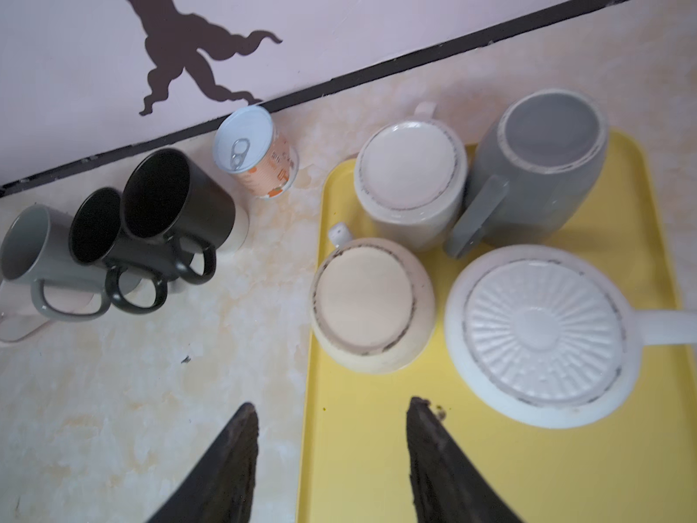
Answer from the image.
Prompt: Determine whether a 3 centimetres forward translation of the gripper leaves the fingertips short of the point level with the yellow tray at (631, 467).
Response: Yes

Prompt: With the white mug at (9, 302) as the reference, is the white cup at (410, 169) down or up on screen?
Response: Up

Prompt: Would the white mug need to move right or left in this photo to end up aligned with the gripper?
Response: Right

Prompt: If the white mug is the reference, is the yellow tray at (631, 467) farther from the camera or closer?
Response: Closer

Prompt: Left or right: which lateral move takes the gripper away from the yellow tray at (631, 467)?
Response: Left

